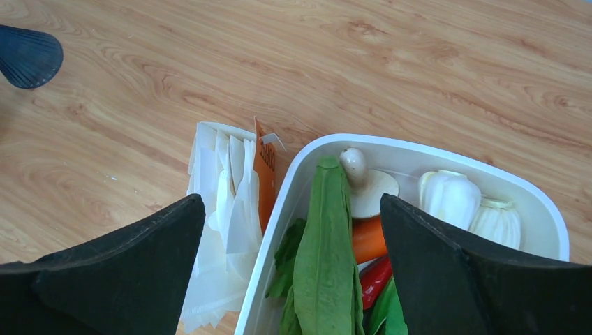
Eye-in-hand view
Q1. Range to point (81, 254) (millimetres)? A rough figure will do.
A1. 75 mm

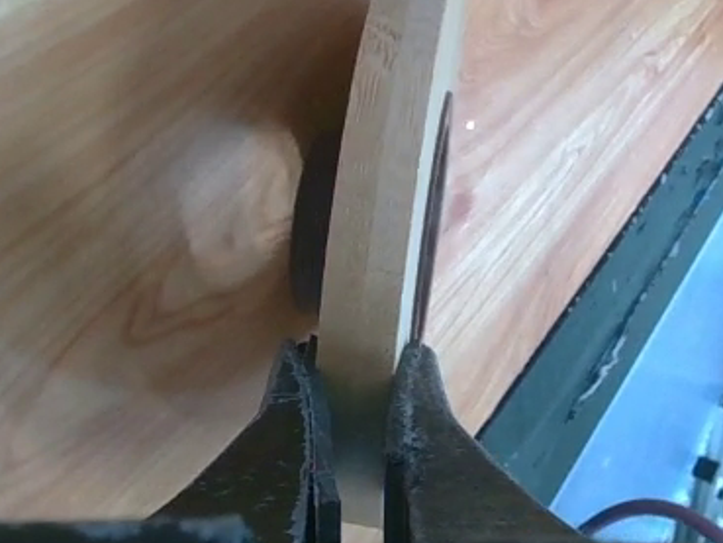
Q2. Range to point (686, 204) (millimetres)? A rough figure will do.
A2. 526 mm

